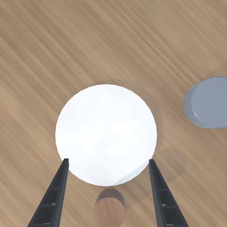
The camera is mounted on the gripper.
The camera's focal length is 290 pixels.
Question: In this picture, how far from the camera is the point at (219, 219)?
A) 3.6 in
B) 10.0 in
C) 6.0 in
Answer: B) 10.0 in

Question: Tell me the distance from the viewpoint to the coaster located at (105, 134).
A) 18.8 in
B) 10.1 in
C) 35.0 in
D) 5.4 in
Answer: B) 10.1 in

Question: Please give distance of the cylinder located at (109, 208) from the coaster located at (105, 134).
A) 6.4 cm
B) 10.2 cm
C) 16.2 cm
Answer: A) 6.4 cm

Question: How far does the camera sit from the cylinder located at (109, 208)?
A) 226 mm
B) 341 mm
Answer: A) 226 mm

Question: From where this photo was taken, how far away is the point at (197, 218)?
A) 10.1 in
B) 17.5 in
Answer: A) 10.1 in

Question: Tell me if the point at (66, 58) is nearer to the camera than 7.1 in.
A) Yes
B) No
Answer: B) No

